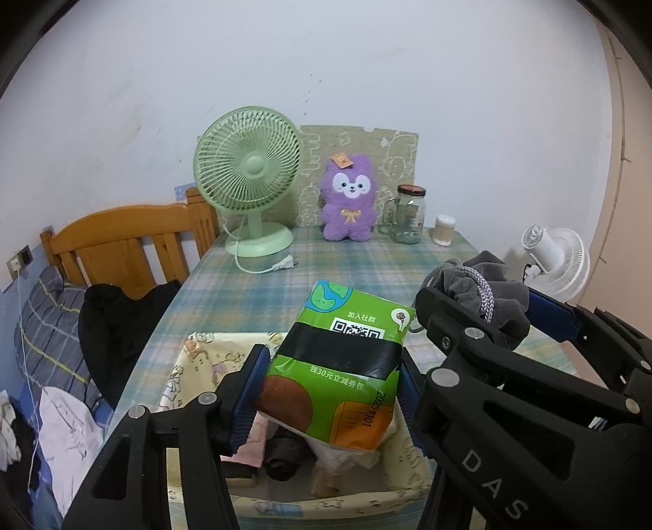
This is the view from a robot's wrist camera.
Which is the closer of the two, point (324, 482) or point (133, 342)? Point (324, 482)
How far are point (327, 272) and point (324, 482) from each other? 38.5 centimetres
Which one is closer up, point (473, 409) or point (312, 70)? Point (473, 409)
How far is point (190, 312) from me, looking through this camera? 38.8 centimetres
What's the z-distance of point (327, 272) from the camera? 49.9 centimetres
What is the depth value of point (487, 338)? 6.6 centimetres
Based on this photo, what's the distance between point (473, 409) and point (190, 312)? 43.9 centimetres
